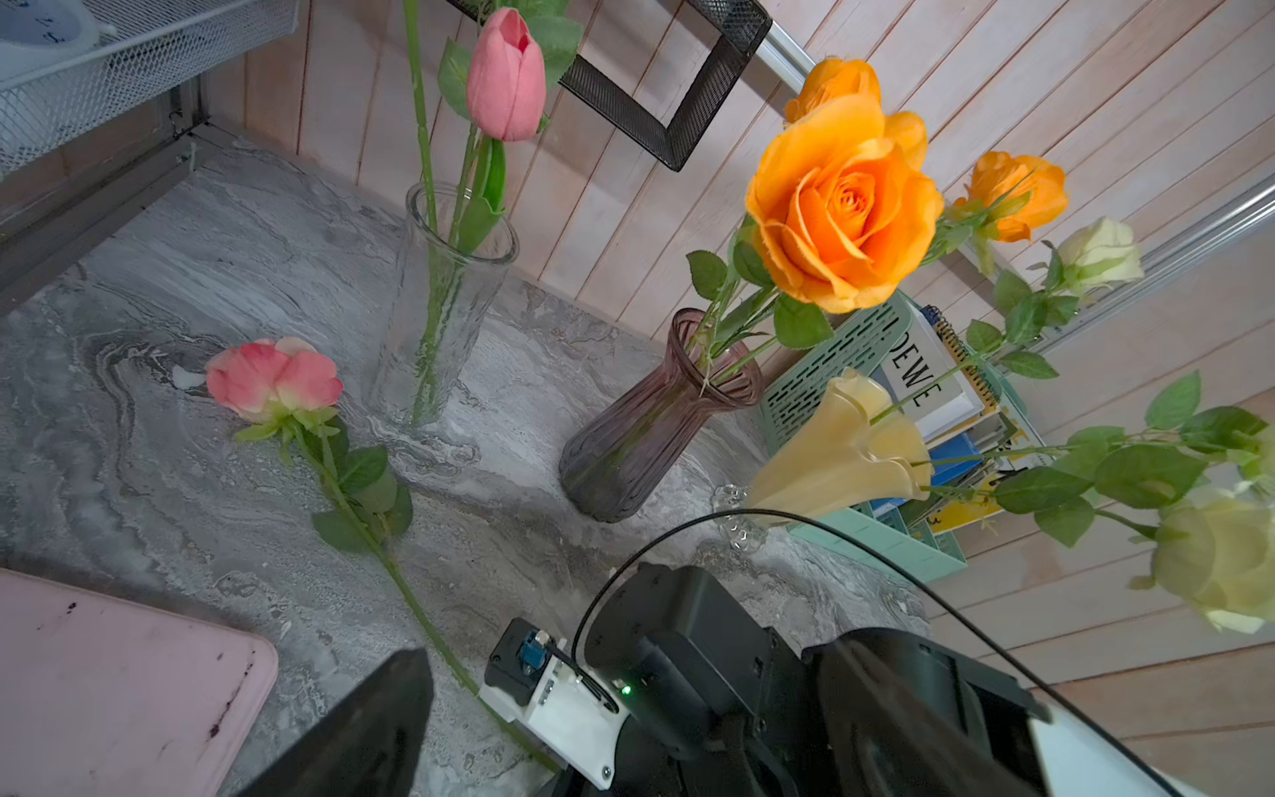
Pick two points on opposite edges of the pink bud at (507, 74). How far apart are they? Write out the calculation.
True size ~ 3.2 cm
Edge pixels: (470, 67), (544, 82)
Size in pixels = sqrt((544 - 470)**2 + (82 - 67)**2) = 76 px
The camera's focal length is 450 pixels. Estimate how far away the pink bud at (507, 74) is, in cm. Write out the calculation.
Distance = focal length * true size / size in pixels = 450 * 3.2 / 76 = 18.9 cm
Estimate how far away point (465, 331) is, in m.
0.346
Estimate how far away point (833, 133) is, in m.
0.174
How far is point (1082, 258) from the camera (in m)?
0.476
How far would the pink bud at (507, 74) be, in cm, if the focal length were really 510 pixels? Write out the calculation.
Distance = focal length * true size / size in pixels = 510 * 3.2 / 76 = 21.5 cm
